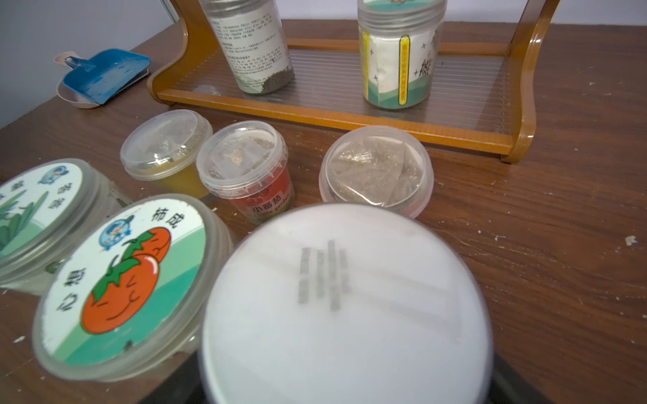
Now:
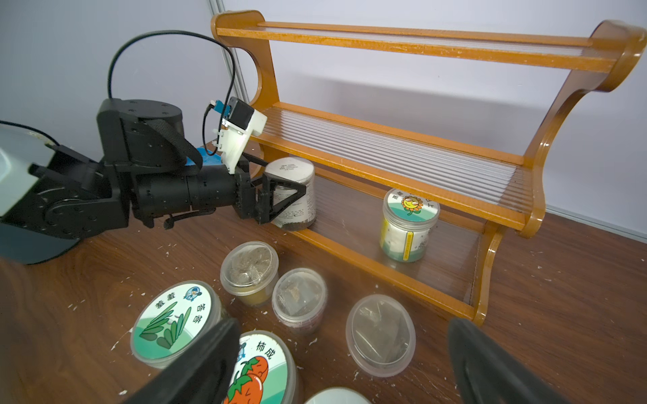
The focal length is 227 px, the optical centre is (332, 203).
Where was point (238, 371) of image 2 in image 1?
[116, 255]
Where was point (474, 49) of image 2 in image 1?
out of view
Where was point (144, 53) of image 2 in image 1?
out of view
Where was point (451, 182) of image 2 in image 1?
out of view
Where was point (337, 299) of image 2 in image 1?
[313, 173]
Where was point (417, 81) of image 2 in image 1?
out of view
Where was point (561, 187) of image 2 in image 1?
out of view
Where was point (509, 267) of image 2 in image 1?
[548, 91]
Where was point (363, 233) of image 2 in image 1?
[341, 95]
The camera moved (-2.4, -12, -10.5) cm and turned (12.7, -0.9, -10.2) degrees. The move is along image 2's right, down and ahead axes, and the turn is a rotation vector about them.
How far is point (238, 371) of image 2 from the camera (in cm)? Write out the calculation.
Match in image 1: (116, 255)
Lens distortion: small, but non-square pixels can throw off triangulation
Depth by eye: about 21.7 cm
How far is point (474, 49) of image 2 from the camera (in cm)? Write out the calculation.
Match in image 1: out of view, so can't triangulate
Depth by eye: about 21.1 cm
